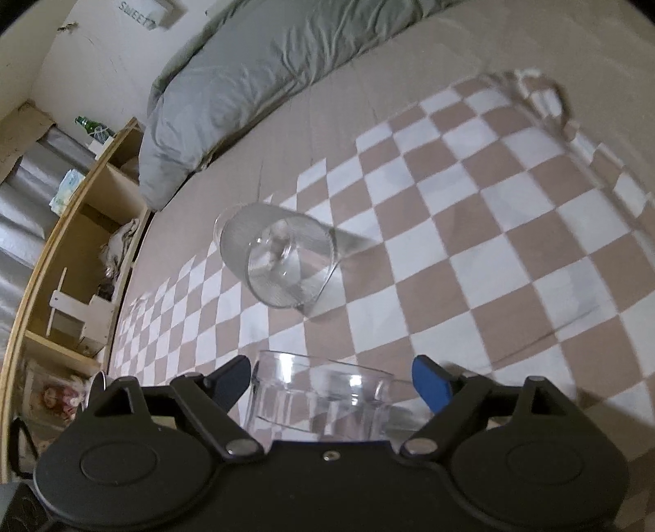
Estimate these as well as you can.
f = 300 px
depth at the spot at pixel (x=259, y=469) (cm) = 5.0
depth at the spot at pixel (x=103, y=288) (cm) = 79.2
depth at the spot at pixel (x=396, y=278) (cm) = 20.3
